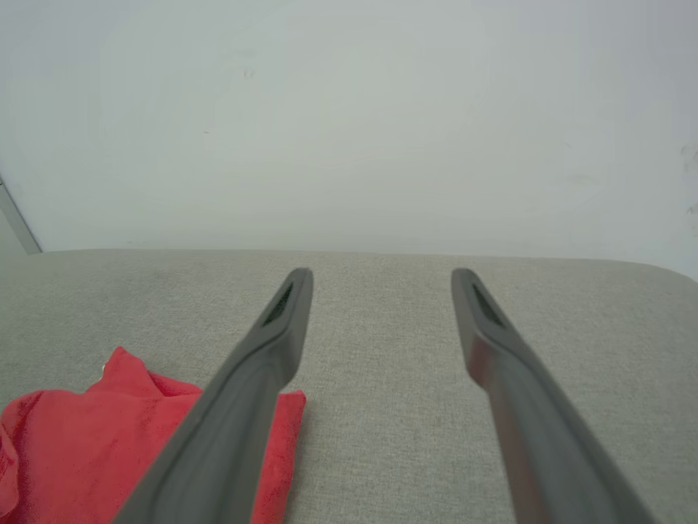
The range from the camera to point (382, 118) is 588 millimeters.
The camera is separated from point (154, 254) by 613 millimeters.
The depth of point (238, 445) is 63 millimeters.
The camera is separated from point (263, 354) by 80 millimeters.
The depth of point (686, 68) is 454 millimeters.
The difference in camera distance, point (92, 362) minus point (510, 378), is 289 millimeters.
